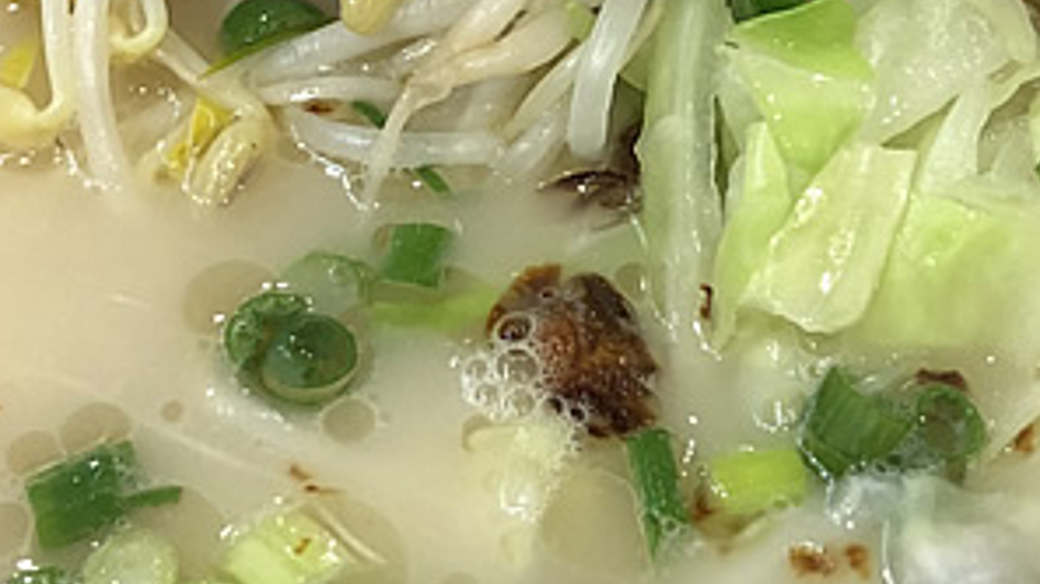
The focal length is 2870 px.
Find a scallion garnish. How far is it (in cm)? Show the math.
Pixel: (891, 428)
Opposite edges: (803, 424), (982, 428)
Apparent size = sqrt((982 - 803)^2 + (428 - 424)^2) = 179 px
Actual size: about 1.3 cm
Distance from the camera = focal length * actual size / apparent size = 2870 * 1.3 / 179 = 20.8 cm
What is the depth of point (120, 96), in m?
0.233
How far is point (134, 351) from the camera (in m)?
0.218
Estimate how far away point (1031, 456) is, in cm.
21.2
